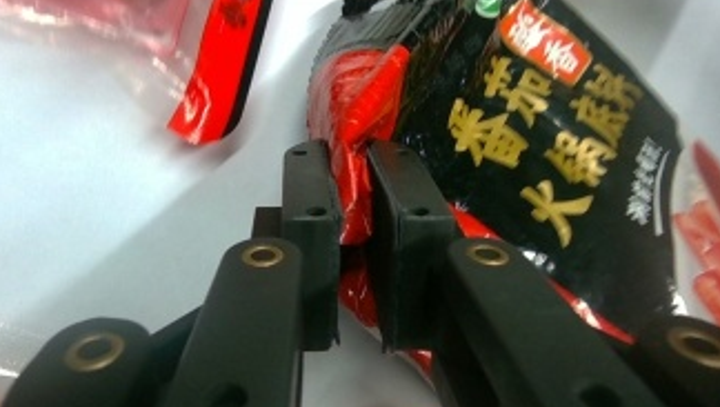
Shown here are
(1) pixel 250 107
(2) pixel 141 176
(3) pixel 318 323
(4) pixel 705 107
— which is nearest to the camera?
(3) pixel 318 323

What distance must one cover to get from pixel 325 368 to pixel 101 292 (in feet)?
0.173

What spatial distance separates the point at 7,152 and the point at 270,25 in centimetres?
7.9

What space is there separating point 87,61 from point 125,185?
0.032 metres

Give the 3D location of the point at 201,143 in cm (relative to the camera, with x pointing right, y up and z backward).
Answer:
(-3.7, 1.4, -10.9)

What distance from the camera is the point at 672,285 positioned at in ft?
0.436

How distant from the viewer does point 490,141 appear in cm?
13.2

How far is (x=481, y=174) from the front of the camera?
12.5 centimetres

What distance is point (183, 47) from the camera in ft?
0.364

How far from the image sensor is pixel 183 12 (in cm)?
11.3

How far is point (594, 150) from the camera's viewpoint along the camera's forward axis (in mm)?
146

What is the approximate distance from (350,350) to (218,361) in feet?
0.226

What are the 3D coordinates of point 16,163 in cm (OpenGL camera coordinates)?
(-7.2, 0.8, -9.3)

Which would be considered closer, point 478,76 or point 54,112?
point 54,112

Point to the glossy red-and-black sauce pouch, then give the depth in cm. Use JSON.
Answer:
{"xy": [558, 147], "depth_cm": 14.2}

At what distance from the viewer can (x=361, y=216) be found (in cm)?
9.0

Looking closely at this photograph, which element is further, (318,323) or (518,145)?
(518,145)

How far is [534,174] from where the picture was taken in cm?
13.5
